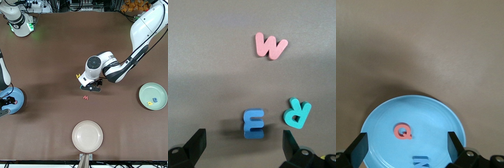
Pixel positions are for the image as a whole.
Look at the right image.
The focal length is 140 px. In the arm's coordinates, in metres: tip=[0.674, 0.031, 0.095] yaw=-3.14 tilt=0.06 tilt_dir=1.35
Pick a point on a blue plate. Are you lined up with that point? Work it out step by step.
Blue plate: pixel (419, 112)
Where the gripper would land: (411, 108)
Error right in the picture ≈ 0.016 m
Error up in the picture ≈ -0.008 m
Picture right, in the arm's axes = (cos(yaw), sin(yaw)) = (cos(-3.14), sin(-3.14)) = (-1.000, -0.002)
Picture up, in the arm's axes = (-sin(yaw), cos(yaw)) = (0.002, -1.000)
Move = error right × picture right + error up × picture up = 0.016 × (-1.000, -0.002) + (-0.008) × (0.002, -1.000) = (-0.016, 0.008) m
Target = tip + move = (0.674, 0.031) + (-0.016, 0.008) = (0.658, 0.039) m
Length of the move = √((-0.016)² + 0.008²) = 0.018 m
Lined up (within 0.02 m)? 0.018 < 0.02, so yes
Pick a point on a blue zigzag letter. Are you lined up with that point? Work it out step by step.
Blue zigzag letter: pixel (421, 162)
Where the gripper would land: (411, 108)
Error right in the picture ≈ 0.019 m
Error up in the picture ≈ -0.114 m
Picture right, in the arm's axes = (cos(yaw), sin(yaw)) = (cos(-3.14), sin(-3.14)) = (-1.000, -0.002)
Picture up, in the arm's axes = (-sin(yaw), cos(yaw)) = (0.002, -1.000)
Move = error right × picture right + error up × picture up = 0.019 × (-1.000, -0.002) + (-0.114) × (0.002, -1.000) = (-0.019, 0.114) m
Target = tip + move = (0.674, 0.031) + (-0.019, 0.114) = (0.655, 0.145) m
Length of the move = √((-0.019)² + 0.114²) = 0.116 m
Lined up (within 0.02 m)? 0.116 ≥ 0.02, so no
